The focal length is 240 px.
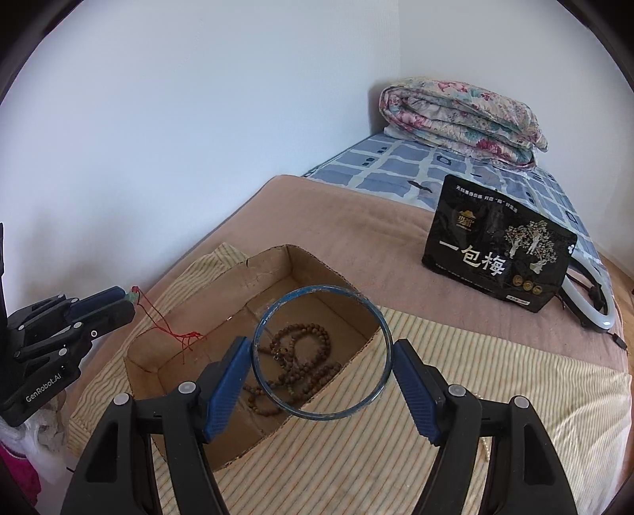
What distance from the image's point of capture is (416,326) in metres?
0.29

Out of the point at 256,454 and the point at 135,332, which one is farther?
the point at 135,332

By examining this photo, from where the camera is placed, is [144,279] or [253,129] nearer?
[144,279]

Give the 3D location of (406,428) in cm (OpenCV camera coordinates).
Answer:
(9.2, 16.0, 20.8)

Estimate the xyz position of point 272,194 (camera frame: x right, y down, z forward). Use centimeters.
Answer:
(-10.4, -18.2, 52.2)

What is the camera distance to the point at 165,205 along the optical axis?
35.3cm

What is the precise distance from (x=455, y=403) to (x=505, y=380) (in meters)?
0.27

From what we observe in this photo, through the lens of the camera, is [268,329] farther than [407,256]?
No

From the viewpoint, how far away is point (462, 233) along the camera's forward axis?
0.30 metres

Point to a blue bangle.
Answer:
[380, 317]

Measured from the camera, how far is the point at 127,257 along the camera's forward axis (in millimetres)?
318

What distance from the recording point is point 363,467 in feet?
0.60

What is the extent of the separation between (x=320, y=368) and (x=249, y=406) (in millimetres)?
90

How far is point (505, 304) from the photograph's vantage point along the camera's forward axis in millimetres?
304

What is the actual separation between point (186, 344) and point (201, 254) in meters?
0.19

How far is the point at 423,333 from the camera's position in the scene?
11.25 inches

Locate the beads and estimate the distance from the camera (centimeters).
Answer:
(300, 357), 26.8 centimeters

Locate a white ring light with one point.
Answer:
(594, 302)

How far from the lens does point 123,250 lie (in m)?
0.31

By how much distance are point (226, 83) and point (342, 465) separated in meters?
0.61
